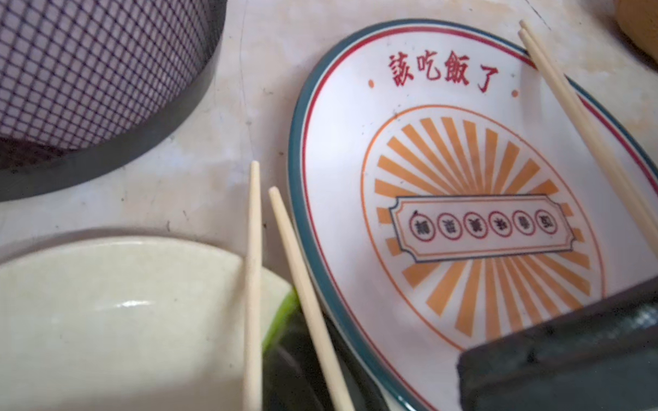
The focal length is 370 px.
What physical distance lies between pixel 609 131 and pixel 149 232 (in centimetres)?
23.6

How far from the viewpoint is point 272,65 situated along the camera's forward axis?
18.7cm

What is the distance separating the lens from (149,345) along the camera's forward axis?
103mm

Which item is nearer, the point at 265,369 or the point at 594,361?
the point at 594,361

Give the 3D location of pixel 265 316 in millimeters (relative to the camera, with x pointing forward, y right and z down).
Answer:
(115, -21, 34)

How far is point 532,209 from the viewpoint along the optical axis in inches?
7.65

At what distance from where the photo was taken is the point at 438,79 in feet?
0.687

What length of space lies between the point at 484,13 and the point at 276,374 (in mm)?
272

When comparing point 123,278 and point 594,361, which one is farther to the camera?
point 123,278

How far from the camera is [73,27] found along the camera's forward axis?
9.0 centimetres

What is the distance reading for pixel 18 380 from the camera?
8.6 cm

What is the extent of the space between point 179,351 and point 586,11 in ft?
1.284

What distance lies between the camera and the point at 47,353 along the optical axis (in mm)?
91

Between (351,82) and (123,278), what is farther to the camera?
(351,82)

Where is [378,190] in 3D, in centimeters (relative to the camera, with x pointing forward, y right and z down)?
(16.5, 2.0, -0.5)

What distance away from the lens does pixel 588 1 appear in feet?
1.153

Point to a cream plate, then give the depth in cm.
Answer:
(10, 369), 8.6 cm

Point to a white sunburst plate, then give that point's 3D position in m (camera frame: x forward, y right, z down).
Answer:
(481,233), at (0.175, 0.067, 0.013)

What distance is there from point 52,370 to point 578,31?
385 millimetres
